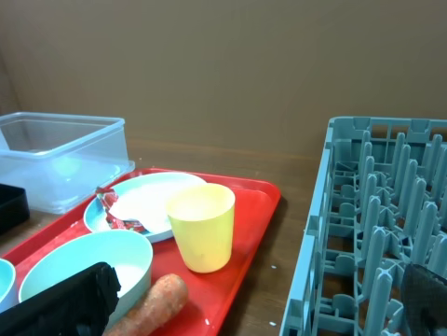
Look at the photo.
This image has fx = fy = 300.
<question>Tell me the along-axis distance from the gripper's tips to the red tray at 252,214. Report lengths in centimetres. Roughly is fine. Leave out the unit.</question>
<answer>31</answer>
